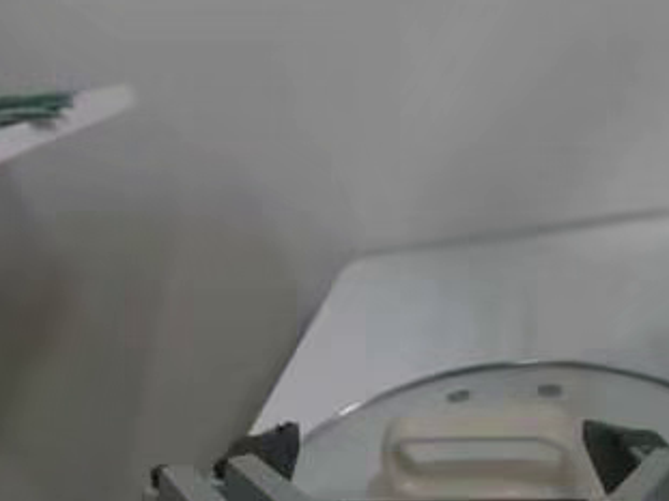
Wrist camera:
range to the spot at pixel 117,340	81.5 cm
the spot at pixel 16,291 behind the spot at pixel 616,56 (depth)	25.8 cm
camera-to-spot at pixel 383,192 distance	66.6 cm
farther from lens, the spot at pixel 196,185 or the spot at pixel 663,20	the spot at pixel 196,185
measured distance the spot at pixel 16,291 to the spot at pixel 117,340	12.6 cm
